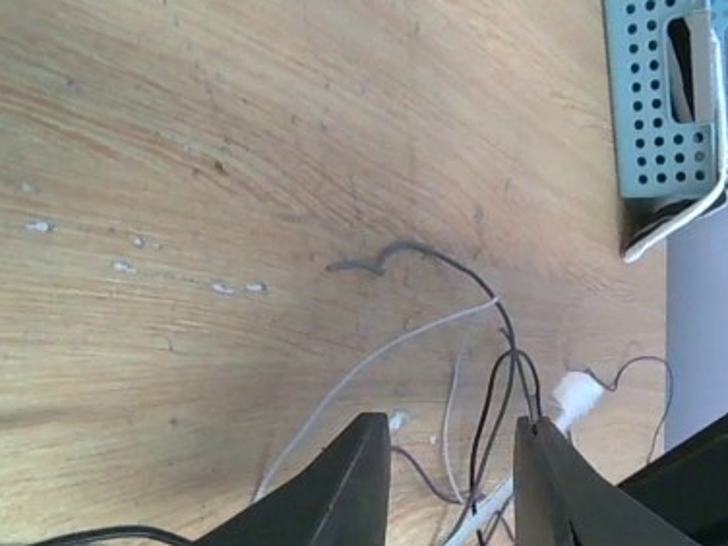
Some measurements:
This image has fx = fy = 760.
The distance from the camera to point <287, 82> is 28.4 cm.
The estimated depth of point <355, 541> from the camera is 9.1 cm.
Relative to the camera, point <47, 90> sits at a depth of 20.7 cm.
